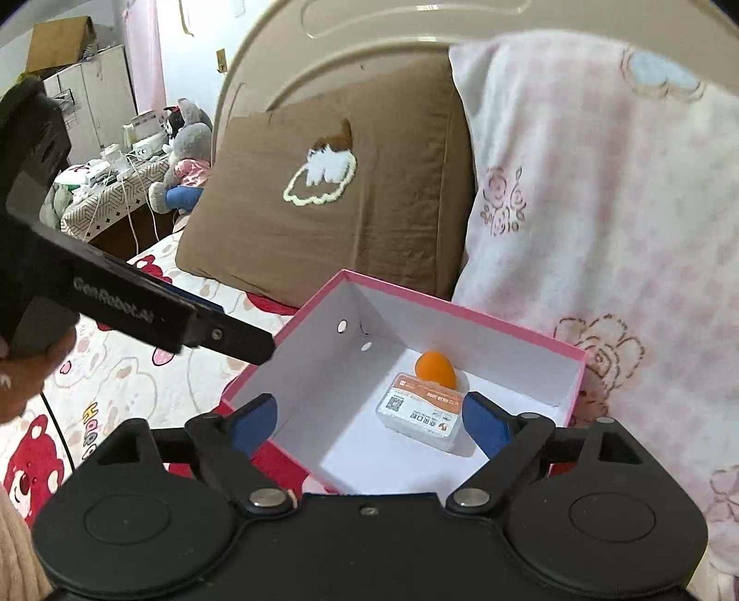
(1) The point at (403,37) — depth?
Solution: 0.336 meters
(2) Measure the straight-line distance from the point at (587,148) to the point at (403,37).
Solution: 0.299 meters
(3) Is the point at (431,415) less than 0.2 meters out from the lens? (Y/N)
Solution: N
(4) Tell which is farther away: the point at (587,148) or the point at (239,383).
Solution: the point at (239,383)
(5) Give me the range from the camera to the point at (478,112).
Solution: 0.299 meters
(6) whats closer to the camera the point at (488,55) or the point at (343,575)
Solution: the point at (343,575)
